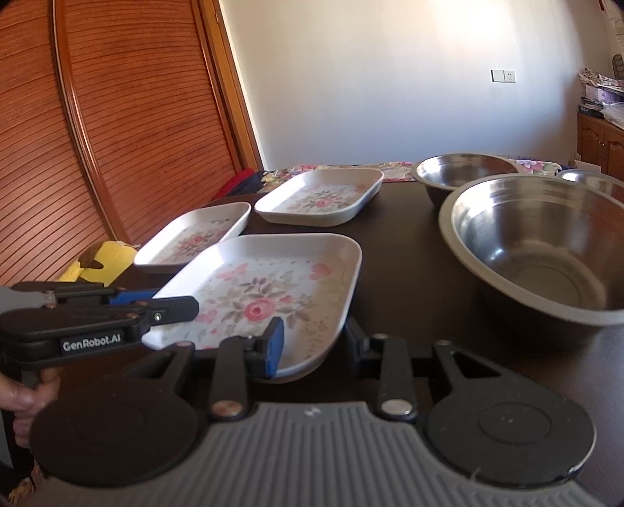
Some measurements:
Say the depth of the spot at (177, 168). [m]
0.933
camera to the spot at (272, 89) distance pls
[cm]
188.9
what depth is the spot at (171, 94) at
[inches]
33.5
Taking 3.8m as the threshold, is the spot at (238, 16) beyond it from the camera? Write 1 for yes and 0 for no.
0
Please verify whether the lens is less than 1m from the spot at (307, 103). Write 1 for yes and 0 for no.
0
